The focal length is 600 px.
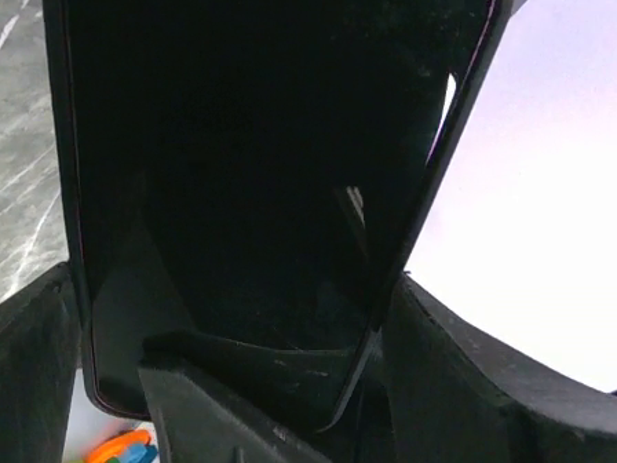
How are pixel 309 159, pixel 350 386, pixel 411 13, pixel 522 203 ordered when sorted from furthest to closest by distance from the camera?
pixel 522 203 → pixel 350 386 → pixel 309 159 → pixel 411 13

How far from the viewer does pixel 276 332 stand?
150 millimetres

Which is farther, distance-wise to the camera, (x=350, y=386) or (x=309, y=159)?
(x=350, y=386)

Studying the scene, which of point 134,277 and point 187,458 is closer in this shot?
point 134,277

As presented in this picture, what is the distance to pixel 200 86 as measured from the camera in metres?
0.10

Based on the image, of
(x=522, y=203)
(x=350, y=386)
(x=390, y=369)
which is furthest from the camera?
(x=522, y=203)

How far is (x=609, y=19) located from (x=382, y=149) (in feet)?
2.29

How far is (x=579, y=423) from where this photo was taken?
0.203 feet

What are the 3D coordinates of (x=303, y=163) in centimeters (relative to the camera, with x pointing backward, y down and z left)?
(-11.6, -1.3, 0.1)

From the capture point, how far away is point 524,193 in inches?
29.04

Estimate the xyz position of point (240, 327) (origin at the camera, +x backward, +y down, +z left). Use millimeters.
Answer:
(-149, 24, 17)

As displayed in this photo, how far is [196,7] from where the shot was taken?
0.311 ft

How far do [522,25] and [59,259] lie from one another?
0.61m

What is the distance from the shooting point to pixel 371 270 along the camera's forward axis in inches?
5.37

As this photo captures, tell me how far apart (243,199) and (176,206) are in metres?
0.01

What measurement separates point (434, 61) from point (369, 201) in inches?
1.27

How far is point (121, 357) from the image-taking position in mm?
152

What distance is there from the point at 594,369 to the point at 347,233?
698 mm

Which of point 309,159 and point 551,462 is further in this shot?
point 309,159

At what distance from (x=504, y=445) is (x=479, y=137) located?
28.14 inches

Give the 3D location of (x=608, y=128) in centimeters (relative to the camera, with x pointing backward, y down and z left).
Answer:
(-69.7, -11.8, -34.1)

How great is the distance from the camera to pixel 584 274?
72.0 cm

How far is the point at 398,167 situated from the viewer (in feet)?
0.38
